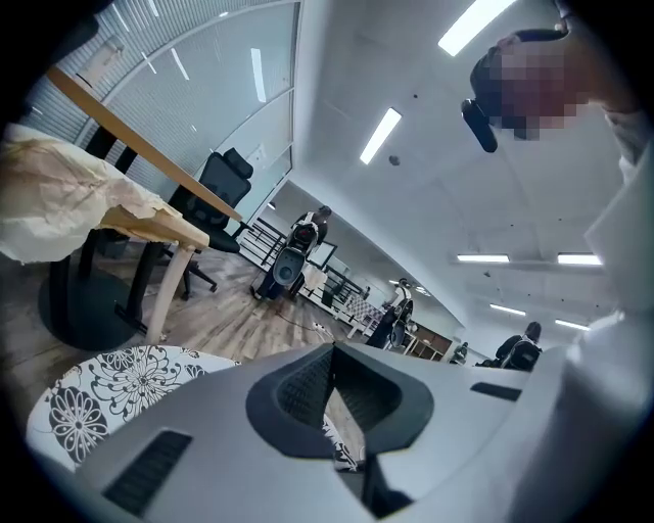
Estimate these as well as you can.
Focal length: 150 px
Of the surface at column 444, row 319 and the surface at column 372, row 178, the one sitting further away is the surface at column 444, row 319.
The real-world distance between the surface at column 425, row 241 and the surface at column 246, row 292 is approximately 466 cm.
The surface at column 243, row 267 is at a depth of 255 cm.
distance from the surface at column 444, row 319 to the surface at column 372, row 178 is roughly 586 cm
